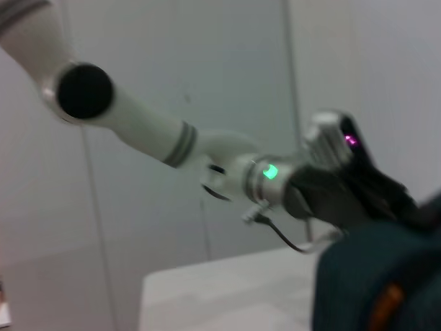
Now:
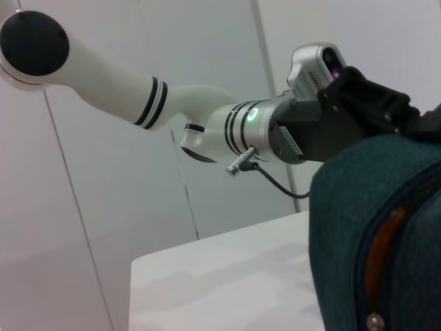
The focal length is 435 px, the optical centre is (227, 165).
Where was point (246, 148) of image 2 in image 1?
[261, 199]
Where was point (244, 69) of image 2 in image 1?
[268, 95]
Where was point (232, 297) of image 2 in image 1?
[234, 326]
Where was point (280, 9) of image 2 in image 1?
[308, 43]
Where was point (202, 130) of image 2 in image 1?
[222, 171]
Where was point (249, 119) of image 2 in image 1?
[267, 175]
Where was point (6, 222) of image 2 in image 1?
[29, 219]
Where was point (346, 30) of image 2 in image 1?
[368, 74]
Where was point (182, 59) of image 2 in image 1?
[210, 81]
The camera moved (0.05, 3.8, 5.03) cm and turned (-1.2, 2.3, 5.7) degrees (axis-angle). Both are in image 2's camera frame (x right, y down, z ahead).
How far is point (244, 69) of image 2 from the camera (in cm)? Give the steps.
Match in image 1: (268, 95)
Lens distortion: small
With the camera's turn undone = (268, 95) rotated by (1.2, -2.3, -5.7) degrees = (243, 83)
Disparity in y = 83 - 69 = 14 px
Pixels from centre = 83 - 165 = -82 px
Depth = (focal length · move down - pixels from centre · move ahead) / disparity = (435 · 3.8 - (-82) · 5.03) / 14 = (1653 - (-412.46)) / 14 = 2065.46 / 14 = 147.5 cm
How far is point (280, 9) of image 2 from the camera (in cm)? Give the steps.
Match in image 1: (308, 43)
Lens distortion: small
With the camera's turn undone = (308, 43) rotated by (1.2, -2.3, -5.7) degrees = (278, 27)
Disparity in y = 27 - 9 = 18 px
Pixels from centre = 27 - 165 = -138 px
Depth = (focal length · move down - pixels from centre · move ahead) / disparity = (435 · 3.8 - (-138) · 5.03) / 18 = (1653 - (-694.14)) / 18 = 2347.14 / 18 = 130.4 cm
